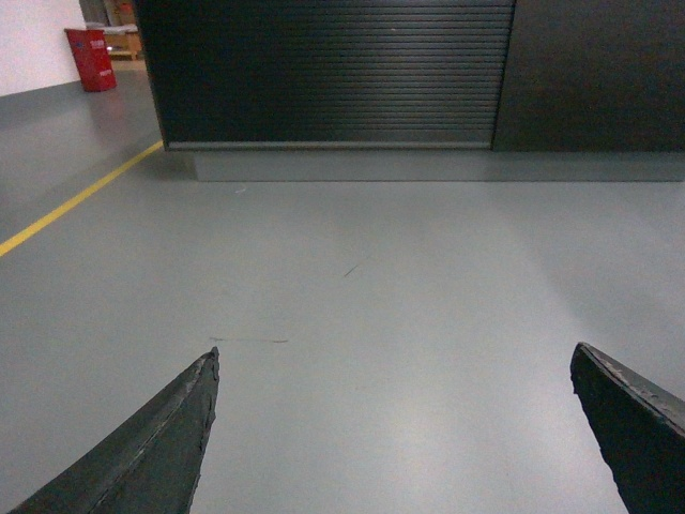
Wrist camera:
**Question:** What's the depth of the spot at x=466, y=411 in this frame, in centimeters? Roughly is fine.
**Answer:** It's about 82 centimeters away.

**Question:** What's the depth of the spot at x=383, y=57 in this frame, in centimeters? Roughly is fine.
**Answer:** It's about 157 centimeters away.

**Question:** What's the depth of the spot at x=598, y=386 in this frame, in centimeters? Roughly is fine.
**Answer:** It's about 9 centimeters away.

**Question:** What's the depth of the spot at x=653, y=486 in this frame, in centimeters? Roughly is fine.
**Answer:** It's about 7 centimeters away.

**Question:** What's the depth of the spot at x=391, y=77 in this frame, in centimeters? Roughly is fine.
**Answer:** It's about 160 centimeters away.

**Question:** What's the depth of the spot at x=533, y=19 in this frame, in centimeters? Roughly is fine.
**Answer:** It's about 147 centimeters away.

